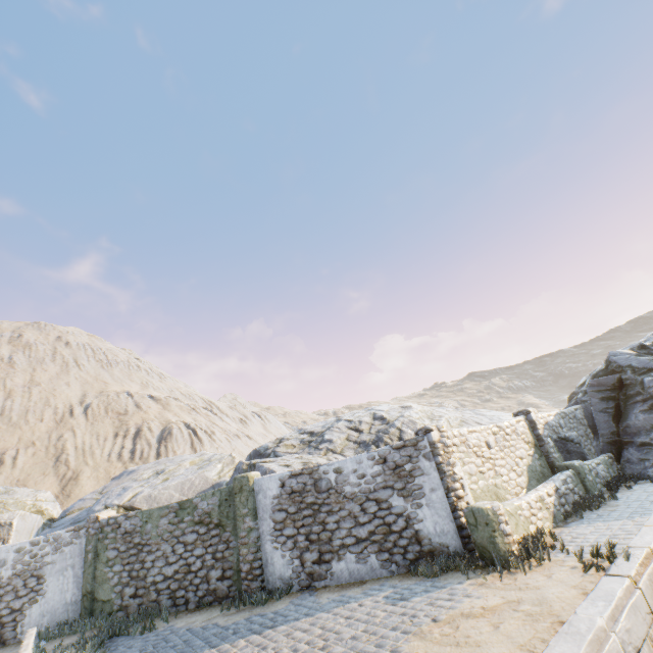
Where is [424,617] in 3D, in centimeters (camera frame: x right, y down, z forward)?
(172, 508, 570)

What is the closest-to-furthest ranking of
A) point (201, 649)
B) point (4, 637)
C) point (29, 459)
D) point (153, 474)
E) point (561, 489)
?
point (201, 649) → point (561, 489) → point (4, 637) → point (153, 474) → point (29, 459)

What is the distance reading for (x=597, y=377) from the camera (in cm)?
1526

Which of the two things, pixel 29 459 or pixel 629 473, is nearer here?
pixel 629 473

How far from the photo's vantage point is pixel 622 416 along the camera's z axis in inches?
522

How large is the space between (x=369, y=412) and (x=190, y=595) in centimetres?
1457

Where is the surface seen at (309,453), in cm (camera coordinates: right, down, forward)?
(-87, 658, 1692)

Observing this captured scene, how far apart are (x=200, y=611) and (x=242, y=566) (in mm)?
1589

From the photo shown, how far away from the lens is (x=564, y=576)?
19.4ft

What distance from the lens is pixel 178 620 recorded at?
885 cm

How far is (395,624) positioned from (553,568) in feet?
10.9

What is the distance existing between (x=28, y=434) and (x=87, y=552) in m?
39.6

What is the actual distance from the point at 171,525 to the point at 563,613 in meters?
10.6

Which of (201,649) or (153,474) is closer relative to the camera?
(201,649)

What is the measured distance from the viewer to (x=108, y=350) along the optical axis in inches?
2953

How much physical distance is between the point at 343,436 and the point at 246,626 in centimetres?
1117

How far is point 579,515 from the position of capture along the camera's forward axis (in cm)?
898

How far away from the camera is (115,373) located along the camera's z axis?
215 feet

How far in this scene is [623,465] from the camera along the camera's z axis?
1299 cm

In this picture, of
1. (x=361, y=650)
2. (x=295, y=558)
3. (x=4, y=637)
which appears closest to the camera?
(x=361, y=650)

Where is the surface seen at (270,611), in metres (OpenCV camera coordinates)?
(-1.33, 6.82, 7.80)

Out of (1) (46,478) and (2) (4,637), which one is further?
(1) (46,478)

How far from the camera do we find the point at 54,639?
394 inches
